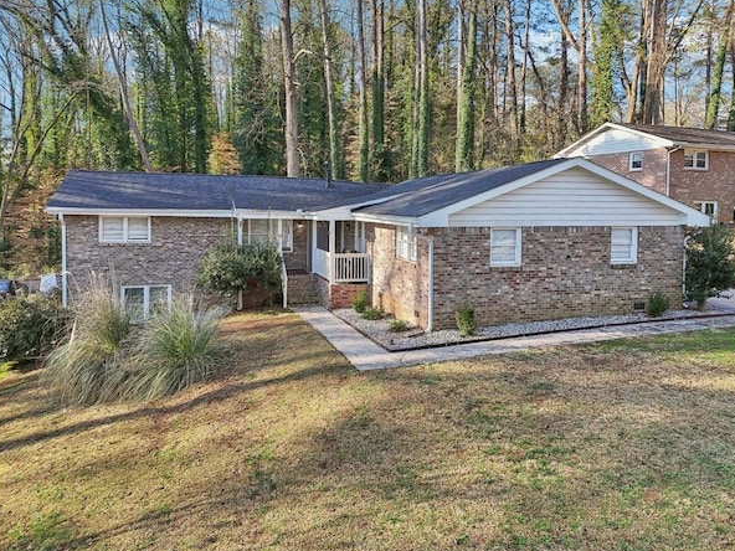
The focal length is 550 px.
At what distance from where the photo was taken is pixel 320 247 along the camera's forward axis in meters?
18.1

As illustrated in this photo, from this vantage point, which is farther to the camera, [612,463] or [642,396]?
[642,396]

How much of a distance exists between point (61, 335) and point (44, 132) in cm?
2193

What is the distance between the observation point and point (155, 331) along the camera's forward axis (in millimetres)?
9532

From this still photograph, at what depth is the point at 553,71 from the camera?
115 ft

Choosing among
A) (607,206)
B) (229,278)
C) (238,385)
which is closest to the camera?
(238,385)

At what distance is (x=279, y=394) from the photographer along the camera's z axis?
8248mm

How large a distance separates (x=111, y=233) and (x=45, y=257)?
14080 millimetres

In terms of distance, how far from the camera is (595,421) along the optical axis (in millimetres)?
6428

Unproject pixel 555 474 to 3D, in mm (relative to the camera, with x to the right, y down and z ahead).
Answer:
(1801, 1908, 5299)

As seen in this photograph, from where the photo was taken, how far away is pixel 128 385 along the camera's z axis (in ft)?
29.7

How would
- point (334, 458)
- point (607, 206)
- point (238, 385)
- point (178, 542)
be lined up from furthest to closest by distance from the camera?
point (607, 206)
point (238, 385)
point (334, 458)
point (178, 542)

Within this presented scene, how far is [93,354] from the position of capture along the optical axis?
9635mm

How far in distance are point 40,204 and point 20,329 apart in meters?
17.8

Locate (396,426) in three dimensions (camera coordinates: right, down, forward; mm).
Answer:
(348, 1801, 6599)

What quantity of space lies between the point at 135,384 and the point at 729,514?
812cm

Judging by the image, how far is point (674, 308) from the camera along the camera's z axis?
12.6m

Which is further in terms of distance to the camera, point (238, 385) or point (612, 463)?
point (238, 385)

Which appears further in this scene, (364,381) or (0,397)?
(0,397)

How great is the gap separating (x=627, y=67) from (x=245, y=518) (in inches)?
1408

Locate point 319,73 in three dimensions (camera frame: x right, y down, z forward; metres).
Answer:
(-3.04, -12.85, 34.97)

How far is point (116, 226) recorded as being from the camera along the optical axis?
49.9 ft

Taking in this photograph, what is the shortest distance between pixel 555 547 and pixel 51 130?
33384 millimetres
